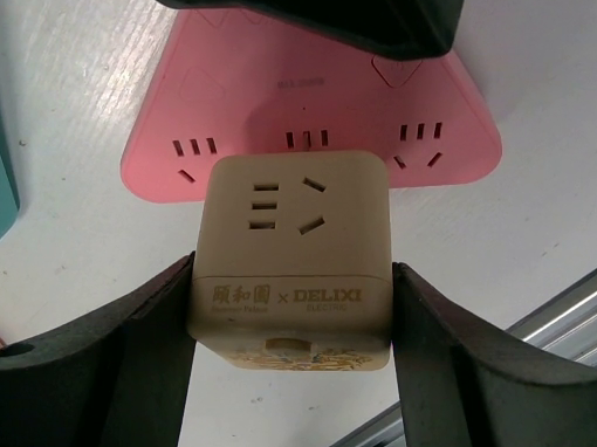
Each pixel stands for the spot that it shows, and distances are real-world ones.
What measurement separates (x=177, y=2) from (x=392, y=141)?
0.09m

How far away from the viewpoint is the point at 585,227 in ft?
0.76

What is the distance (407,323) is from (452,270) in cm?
14.8

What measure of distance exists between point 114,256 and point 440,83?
0.19m

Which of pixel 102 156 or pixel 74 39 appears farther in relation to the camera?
pixel 102 156

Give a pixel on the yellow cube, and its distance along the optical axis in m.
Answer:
(295, 224), 0.128 m

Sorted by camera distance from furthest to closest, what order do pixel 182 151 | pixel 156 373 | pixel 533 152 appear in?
pixel 533 152 > pixel 182 151 > pixel 156 373

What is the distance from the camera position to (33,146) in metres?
0.21

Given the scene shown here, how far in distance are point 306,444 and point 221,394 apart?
0.09m

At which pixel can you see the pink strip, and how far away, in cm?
[237, 89], 15.2 cm

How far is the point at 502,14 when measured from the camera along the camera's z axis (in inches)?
6.72

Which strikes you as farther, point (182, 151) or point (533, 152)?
point (533, 152)

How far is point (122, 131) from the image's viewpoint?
0.20 m

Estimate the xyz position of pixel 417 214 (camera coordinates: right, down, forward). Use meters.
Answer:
(0.060, -0.004, 0.229)

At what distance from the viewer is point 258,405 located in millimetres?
334

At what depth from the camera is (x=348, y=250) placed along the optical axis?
122 millimetres

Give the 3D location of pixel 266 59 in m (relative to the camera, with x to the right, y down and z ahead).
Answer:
(-0.010, -0.052, 0.145)

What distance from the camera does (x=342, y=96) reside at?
15.4 centimetres

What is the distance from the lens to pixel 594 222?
231 millimetres
